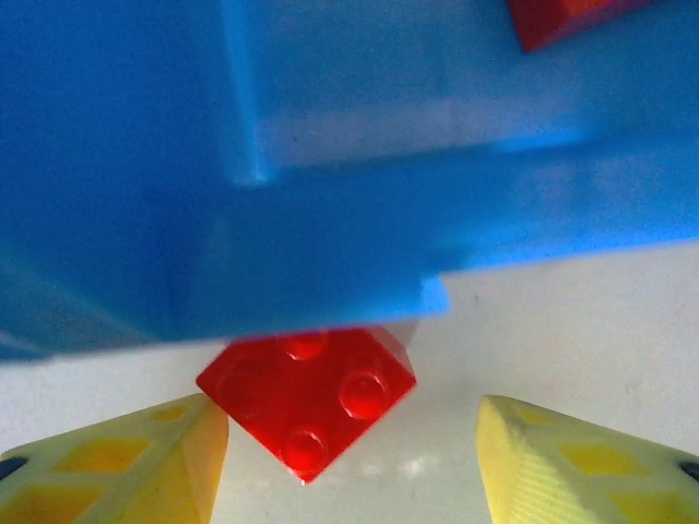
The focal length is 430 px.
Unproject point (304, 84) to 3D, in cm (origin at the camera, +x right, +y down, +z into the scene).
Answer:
(-0.9, -3.8, 9.1)

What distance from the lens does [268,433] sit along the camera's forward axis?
0.267 ft

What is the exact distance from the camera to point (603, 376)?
102 millimetres

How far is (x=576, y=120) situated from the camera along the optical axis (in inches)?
3.64

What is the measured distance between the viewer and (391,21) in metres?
0.089

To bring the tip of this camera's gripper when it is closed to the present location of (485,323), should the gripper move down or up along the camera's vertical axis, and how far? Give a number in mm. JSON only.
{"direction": "up", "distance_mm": 19}

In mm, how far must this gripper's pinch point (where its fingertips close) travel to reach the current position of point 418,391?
18

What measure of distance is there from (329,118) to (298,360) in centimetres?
5.1

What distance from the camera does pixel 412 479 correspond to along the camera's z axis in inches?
4.16

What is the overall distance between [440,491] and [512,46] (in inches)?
4.12

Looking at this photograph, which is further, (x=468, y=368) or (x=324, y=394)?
(x=468, y=368)

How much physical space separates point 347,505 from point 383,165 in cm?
8.4

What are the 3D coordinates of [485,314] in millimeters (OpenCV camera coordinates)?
(32, 12, 100)

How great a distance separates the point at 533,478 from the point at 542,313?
0.140ft

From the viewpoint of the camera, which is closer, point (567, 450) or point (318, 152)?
point (567, 450)

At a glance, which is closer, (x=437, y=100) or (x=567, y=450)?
(x=567, y=450)

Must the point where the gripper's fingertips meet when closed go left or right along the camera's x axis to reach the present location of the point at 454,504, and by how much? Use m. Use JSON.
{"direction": "right", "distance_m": 0.025}

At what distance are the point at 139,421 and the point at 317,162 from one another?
6.2 cm

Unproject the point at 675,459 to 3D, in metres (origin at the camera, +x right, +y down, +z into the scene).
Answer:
(0.050, 0.030, 0.065)

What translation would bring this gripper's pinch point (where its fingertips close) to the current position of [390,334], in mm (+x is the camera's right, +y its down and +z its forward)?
(8, -17, 3)

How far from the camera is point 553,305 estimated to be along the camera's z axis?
0.100m

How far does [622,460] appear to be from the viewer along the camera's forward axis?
0.068 m

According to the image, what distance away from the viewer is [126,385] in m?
0.103

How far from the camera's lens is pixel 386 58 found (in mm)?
90
